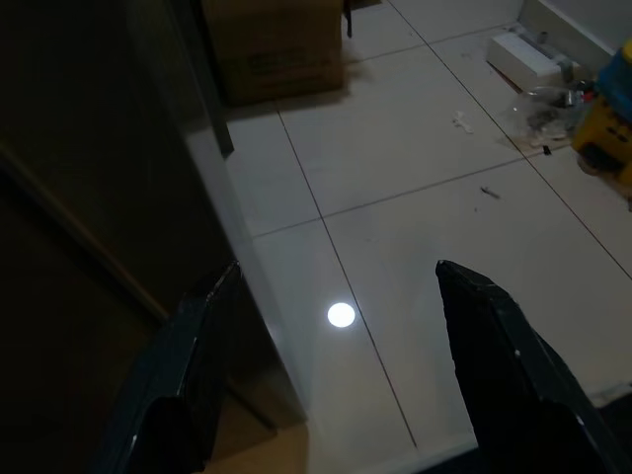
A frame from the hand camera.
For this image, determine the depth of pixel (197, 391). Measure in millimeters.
It's about 74 mm away.
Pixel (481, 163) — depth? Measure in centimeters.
Estimated at 100.1 cm.
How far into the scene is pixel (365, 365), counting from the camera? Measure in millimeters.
760 mm, roughly.
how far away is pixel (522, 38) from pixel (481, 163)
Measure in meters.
About 0.429 m, straight-line.
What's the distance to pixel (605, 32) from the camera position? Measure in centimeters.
Close to 105.5 cm.
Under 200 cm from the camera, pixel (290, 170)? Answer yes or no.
yes
